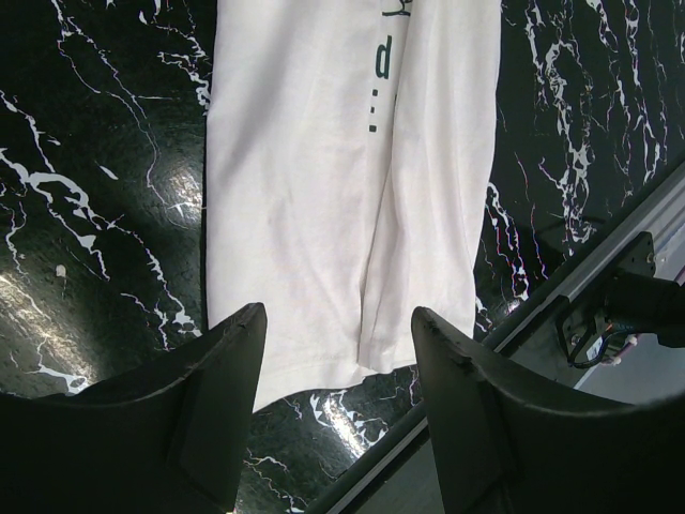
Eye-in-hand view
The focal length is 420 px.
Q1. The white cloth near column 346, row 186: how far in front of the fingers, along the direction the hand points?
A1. Ignoring sideways offset, the white cloth near column 346, row 186 is ahead of the fingertips along the approach axis by 152mm.

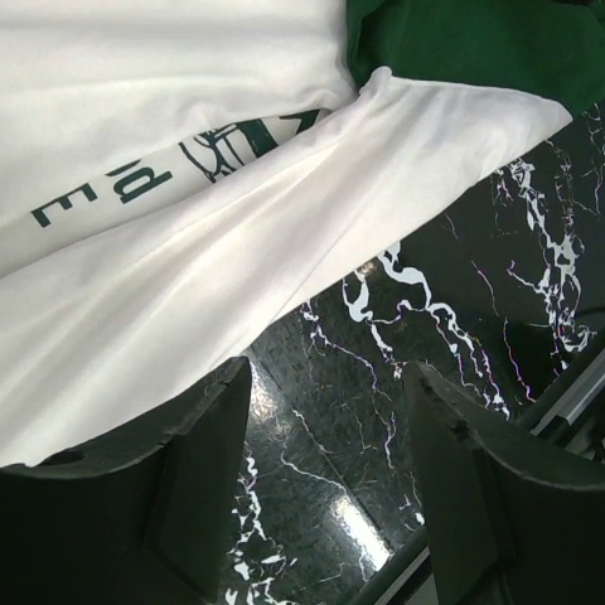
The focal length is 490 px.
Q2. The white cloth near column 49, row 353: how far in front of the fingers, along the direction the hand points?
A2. Ignoring sideways offset, the white cloth near column 49, row 353 is ahead of the fingertips along the approach axis by 56mm.

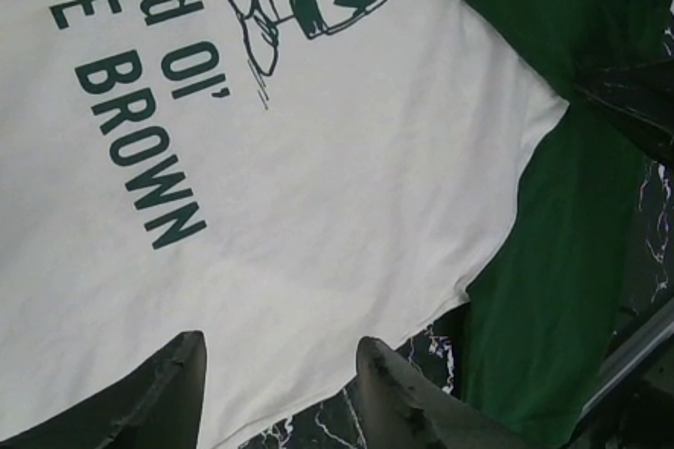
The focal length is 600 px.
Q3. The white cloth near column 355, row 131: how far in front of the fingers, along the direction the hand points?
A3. Ignoring sideways offset, the white cloth near column 355, row 131 is ahead of the fingertips along the approach axis by 199mm.

